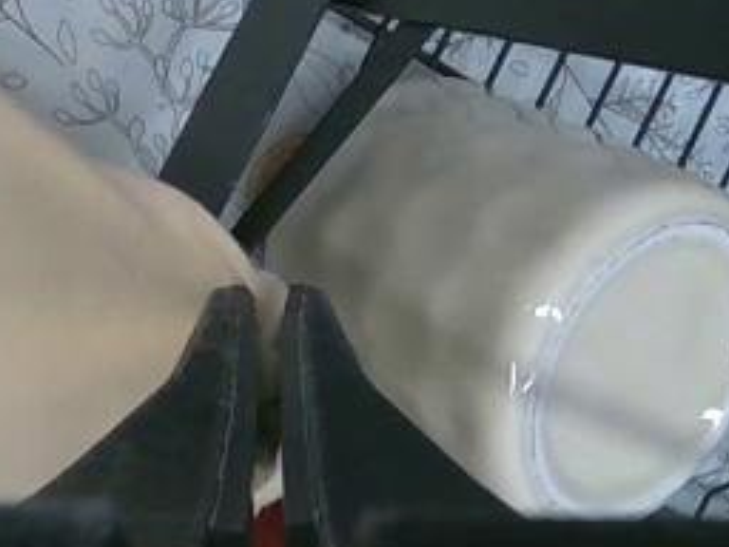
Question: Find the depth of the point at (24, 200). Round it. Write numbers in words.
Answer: twenty centimetres

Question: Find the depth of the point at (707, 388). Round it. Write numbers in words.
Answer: twenty-five centimetres

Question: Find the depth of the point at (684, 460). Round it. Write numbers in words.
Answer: twenty-five centimetres

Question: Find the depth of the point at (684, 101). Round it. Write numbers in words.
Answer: thirty-five centimetres

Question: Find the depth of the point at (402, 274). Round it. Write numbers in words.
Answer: twenty-four centimetres

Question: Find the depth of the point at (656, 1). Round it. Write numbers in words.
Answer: fifteen centimetres

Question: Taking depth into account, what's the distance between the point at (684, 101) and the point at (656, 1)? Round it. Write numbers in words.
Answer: twenty-two centimetres

